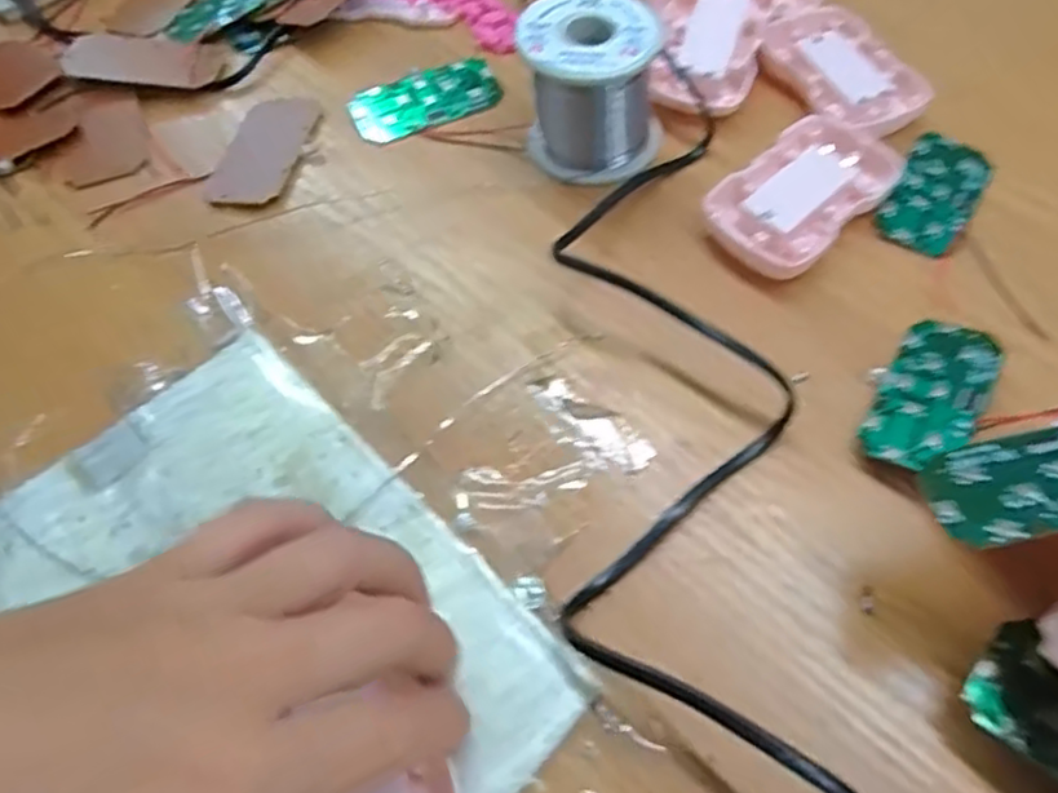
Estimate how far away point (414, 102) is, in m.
0.417
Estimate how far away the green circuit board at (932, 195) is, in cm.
37.6
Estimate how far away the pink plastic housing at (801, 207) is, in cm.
36.9
